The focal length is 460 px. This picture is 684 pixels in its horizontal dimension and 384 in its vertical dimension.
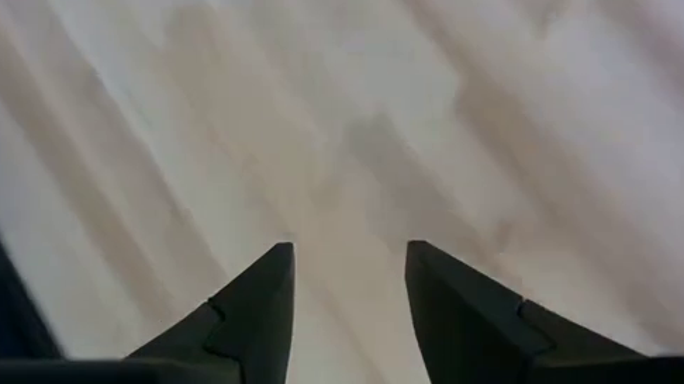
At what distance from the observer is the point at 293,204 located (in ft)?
0.901

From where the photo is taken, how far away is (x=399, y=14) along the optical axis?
10.18 inches

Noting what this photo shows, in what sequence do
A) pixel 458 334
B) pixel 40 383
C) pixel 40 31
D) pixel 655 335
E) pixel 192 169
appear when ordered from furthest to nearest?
1. pixel 40 31
2. pixel 192 169
3. pixel 655 335
4. pixel 458 334
5. pixel 40 383

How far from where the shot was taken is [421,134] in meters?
0.257

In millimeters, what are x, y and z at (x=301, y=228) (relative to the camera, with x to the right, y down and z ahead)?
(-24, 22, 274)

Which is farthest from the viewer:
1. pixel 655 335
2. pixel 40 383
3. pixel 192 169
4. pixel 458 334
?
pixel 192 169

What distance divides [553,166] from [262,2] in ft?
0.629

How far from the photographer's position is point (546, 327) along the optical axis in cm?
6.7

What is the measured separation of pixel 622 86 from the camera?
0.234 metres

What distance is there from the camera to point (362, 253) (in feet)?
0.870

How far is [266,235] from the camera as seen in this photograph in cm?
27.9

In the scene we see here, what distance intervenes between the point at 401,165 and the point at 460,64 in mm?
63

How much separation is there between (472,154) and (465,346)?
187 millimetres

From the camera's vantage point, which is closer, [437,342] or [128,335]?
[437,342]

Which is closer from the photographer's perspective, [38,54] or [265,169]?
[265,169]

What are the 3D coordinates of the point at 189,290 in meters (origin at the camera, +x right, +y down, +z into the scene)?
(-0.099, 0.064, 0.292)

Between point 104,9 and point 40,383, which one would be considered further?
point 104,9

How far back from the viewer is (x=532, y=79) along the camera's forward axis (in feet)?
0.797

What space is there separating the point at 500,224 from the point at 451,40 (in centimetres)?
10.3

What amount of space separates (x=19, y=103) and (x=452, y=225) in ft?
1.044

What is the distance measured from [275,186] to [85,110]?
0.153 metres

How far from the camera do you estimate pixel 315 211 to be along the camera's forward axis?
0.890 ft

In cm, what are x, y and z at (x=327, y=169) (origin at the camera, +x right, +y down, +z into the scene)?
(-0.9, -1.3, 27.0)
